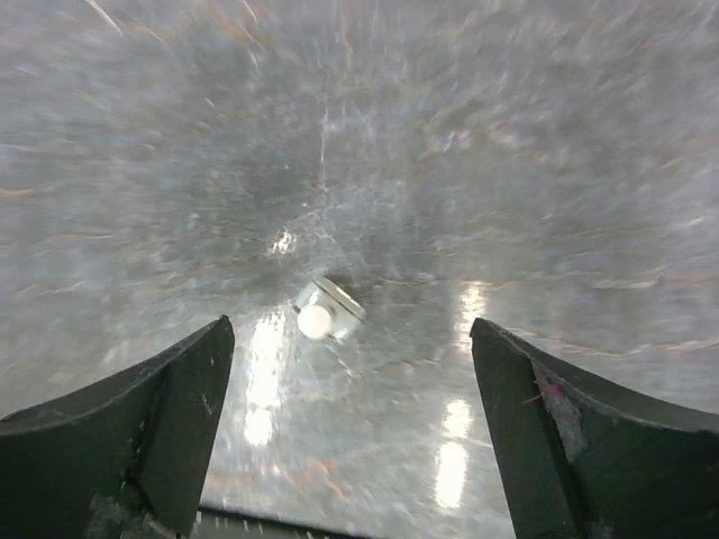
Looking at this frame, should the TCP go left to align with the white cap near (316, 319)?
yes
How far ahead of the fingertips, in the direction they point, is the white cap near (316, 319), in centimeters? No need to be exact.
3 cm
